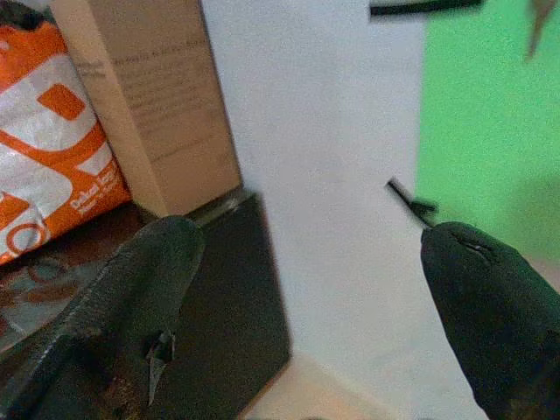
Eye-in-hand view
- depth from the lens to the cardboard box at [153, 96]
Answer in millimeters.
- Depth: 519 millimeters.
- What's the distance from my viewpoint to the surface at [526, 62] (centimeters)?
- The camera is 31 centimeters from the surface at [526, 62].
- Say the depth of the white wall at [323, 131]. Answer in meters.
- Roughly 0.50 meters.
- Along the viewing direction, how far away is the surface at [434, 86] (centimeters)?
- The camera is 37 centimeters from the surface at [434, 86].
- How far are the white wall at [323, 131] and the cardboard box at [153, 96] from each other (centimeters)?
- Close to 25 centimeters.
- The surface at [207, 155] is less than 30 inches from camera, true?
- yes
